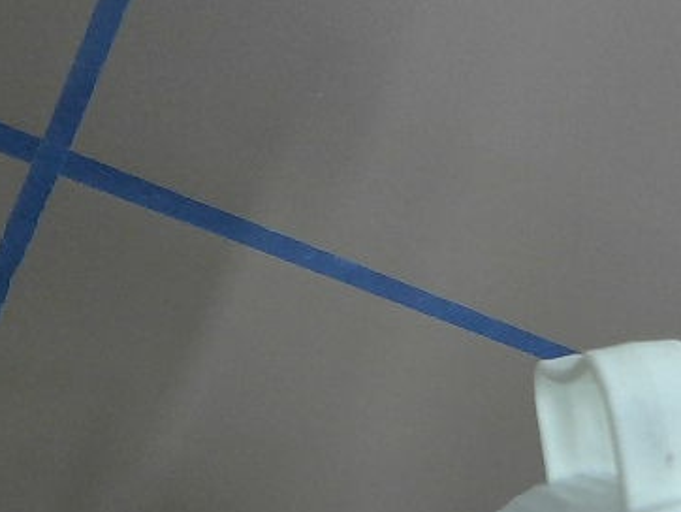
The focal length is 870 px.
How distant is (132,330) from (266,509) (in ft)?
0.33

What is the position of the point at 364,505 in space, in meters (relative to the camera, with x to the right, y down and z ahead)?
(0.011, 0.114, 0.404)

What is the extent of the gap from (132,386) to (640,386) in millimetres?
244

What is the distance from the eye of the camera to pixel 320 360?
1.258ft

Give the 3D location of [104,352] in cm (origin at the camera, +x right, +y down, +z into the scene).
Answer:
(-9.1, 3.8, 35.1)

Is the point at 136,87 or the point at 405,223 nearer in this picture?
the point at 136,87

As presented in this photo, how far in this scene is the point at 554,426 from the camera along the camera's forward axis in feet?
0.62

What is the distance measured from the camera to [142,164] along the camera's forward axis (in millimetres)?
342

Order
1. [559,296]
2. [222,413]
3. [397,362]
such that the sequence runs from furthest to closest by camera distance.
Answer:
[559,296] > [397,362] > [222,413]

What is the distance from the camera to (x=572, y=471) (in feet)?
0.61

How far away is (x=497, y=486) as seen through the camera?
1.412 feet

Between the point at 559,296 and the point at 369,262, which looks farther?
the point at 559,296

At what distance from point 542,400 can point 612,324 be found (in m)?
0.26

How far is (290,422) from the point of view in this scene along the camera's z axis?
0.38 meters

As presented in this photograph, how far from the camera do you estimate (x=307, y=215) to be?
36.9 centimetres

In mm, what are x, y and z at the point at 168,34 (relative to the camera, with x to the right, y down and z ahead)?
(-65, -84, 337)

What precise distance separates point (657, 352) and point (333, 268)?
0.23 metres

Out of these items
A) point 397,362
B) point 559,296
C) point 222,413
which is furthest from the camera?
point 559,296

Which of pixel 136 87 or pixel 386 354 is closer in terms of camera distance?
pixel 136 87

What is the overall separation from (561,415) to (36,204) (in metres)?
0.22

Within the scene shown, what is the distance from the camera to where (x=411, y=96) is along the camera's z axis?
1.233 ft

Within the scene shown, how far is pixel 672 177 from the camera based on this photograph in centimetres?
43.4

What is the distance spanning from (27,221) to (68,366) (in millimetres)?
58
